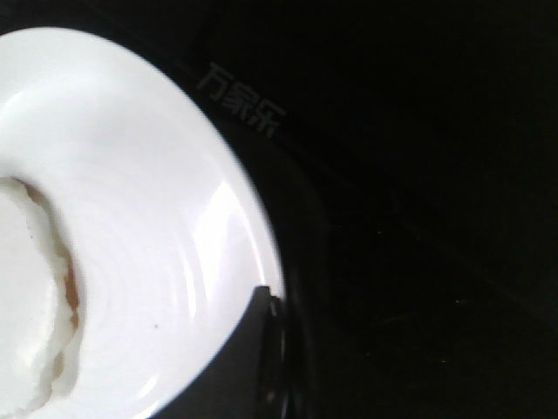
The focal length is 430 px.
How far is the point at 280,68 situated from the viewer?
0.642ft

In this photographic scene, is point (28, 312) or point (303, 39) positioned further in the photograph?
point (303, 39)

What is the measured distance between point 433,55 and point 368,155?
1.98 inches

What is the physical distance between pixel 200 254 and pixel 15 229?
7.8 centimetres

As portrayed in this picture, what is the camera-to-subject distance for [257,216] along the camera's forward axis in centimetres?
12.5

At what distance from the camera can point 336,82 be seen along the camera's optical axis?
192mm

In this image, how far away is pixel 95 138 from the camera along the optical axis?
5.95 inches

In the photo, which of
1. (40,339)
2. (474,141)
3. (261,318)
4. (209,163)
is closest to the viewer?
(261,318)

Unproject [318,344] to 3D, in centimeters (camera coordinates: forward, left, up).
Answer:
(7.9, -0.8, -2.6)

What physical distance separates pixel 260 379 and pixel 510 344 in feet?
0.495

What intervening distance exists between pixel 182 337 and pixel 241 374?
0.080m

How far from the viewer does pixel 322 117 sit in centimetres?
19.3

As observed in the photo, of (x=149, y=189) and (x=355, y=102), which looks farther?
(x=355, y=102)

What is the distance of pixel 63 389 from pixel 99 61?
11.9cm

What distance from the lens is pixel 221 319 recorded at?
0.453ft

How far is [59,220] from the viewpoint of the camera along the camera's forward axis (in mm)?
162

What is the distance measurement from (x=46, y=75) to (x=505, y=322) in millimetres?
202

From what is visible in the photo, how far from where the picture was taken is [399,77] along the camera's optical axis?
18.8 centimetres

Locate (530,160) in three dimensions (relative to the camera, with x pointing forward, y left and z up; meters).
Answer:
(0.180, -0.105, 0.016)

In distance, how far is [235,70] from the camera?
0.651ft

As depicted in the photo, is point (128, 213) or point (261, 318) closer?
point (261, 318)

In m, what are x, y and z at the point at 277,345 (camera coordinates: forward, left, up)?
(0.091, 0.000, -0.031)

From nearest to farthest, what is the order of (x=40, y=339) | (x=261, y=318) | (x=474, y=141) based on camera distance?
(x=261, y=318) < (x=40, y=339) < (x=474, y=141)
